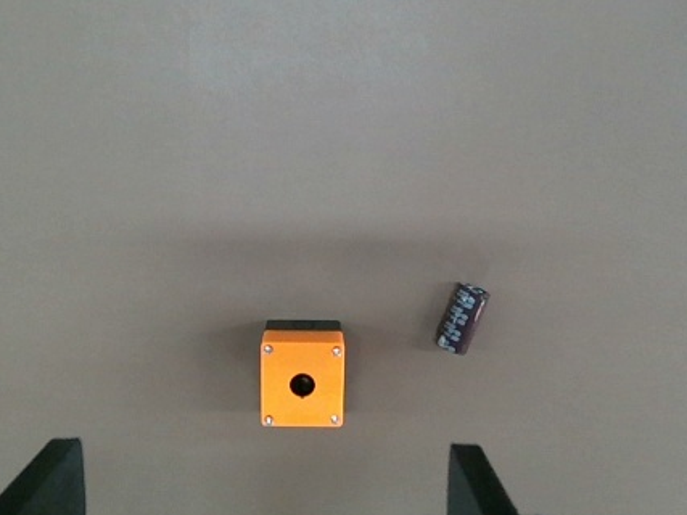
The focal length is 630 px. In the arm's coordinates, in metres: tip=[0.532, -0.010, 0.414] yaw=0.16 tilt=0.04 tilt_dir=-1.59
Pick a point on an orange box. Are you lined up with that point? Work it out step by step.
Orange box: pixel (300, 351)
Going straight down, the gripper lands at: (299, 229)
Gap right in the image ≈ 0.000 m
Gap up in the image ≈ -0.097 m
Image right, in the arm's axes = (cos(yaw), sin(yaw)) = (cos(0.16), sin(0.16)) = (0.987, 0.159)
Image up, in the arm's axes = (-sin(yaw), cos(yaw)) = (-0.159, 0.987)
Move = gap right × image right + gap up × image up = 0.000 × (0.987, 0.159) + (-0.097) × (-0.159, 0.987) = (0.015, -0.096) m
Target = tip + move = (0.532, -0.010) + (0.015, -0.096) = (0.547, -0.106) m
Distance to move = √(0.015² + (-0.096)²) = 0.097 m
Lined up (within 0.02 m)? 0.097 ≥ 0.02, so no
